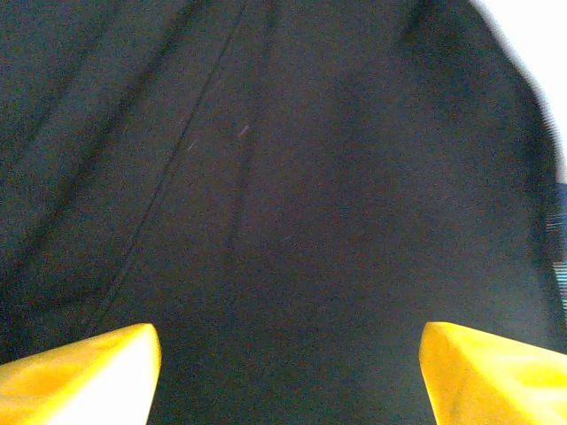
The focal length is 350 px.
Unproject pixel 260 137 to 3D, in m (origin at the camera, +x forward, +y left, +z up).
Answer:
(0.192, 0.013, 0.040)

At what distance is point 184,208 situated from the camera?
167 millimetres

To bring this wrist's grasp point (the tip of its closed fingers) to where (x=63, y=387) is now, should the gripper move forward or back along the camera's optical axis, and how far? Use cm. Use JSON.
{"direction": "back", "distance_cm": 3.1}

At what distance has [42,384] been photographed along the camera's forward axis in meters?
0.071

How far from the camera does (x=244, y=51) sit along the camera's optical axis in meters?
0.195

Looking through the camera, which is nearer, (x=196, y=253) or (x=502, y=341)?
(x=502, y=341)

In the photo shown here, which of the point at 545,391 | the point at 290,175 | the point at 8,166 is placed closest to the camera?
the point at 545,391

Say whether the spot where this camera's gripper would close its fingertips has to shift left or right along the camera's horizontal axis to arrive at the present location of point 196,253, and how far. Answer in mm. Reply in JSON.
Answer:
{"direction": "left", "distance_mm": 44}

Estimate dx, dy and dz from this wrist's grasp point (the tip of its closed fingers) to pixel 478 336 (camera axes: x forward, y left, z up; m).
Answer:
(-0.015, -0.043, 0.006)

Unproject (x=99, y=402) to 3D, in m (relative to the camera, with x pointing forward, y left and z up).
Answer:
(0.067, 0.036, -0.037)

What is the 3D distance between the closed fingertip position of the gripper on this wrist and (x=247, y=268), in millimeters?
86

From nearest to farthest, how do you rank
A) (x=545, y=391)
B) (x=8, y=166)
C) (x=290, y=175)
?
(x=545, y=391), (x=8, y=166), (x=290, y=175)

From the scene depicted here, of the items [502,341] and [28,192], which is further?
[28,192]

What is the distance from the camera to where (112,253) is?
0.493 ft

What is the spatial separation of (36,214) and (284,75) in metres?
0.145

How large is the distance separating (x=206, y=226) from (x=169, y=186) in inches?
1.02

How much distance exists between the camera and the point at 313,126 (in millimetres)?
209

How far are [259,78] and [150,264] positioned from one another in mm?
117

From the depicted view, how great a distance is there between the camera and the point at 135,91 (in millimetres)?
165

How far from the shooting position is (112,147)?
0.157m

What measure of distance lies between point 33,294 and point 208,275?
70 mm

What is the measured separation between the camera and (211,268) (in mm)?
168

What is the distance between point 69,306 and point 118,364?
85mm

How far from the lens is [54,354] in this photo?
0.075 metres

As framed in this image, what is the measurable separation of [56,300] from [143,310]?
0.034m

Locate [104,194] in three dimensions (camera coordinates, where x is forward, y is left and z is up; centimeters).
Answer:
(15.2, 7.9, 0.7)

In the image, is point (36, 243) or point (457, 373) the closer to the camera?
point (457, 373)
